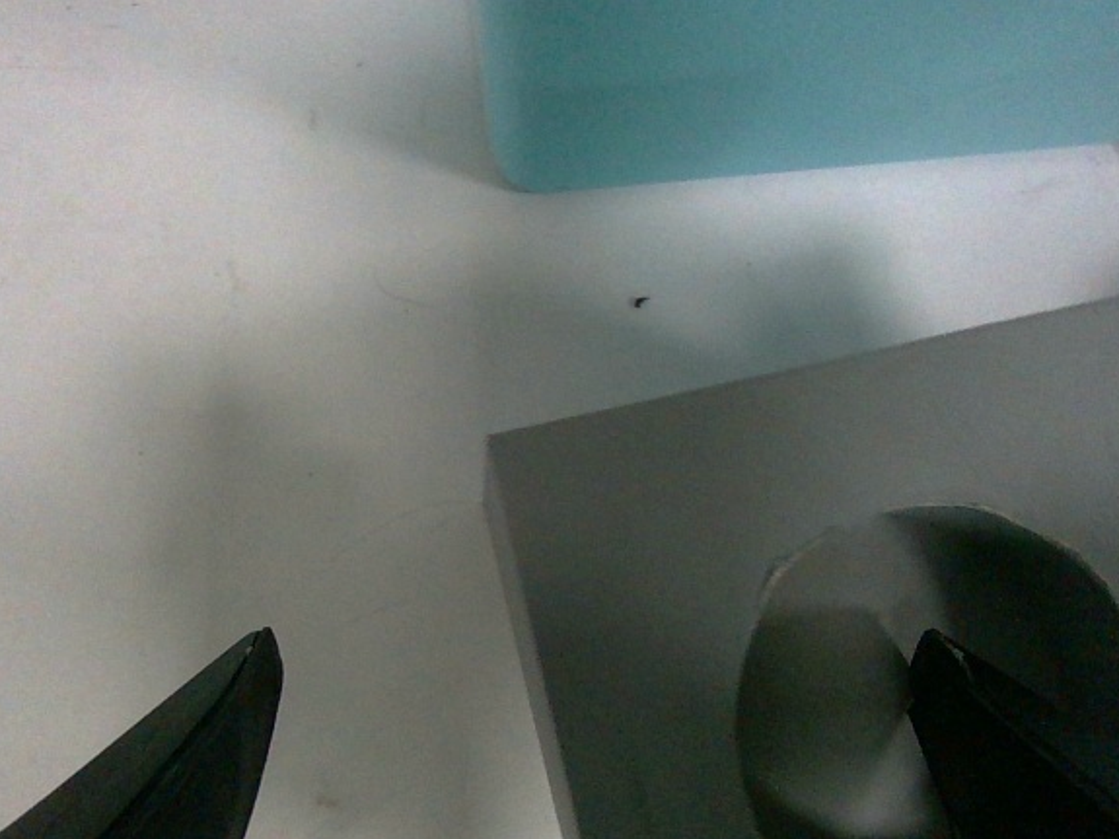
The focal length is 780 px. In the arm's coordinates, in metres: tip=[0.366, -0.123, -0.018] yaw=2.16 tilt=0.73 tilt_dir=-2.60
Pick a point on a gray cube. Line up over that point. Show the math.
Gray cube: at (666, 503)
Where the gripper would land: (576, 639)
Error right in the image ~ 0.008 m
Error up in the image ~ 0.016 m
Image right, in the arm's axes = (cos(yaw), sin(yaw)) = (cos(2.16), sin(2.16)) = (-0.556, 0.831)
Image up, in the arm's axes = (-sin(yaw), cos(yaw)) = (-0.831, -0.556)
Move = error right * image right + error up * image up = 0.008 * (-0.556, 0.831) + 0.016 * (-0.831, -0.556) = (-0.018, -0.002) m
Goal = tip + move = (0.366, -0.123) + (-0.018, -0.002) = (0.348, -0.125) m
Distance to move = sqrt((-0.018)**2 + (-0.002)**2) = 0.018 m
Already lined up (within 0.02 m)? 0.018 < 0.02, so yes
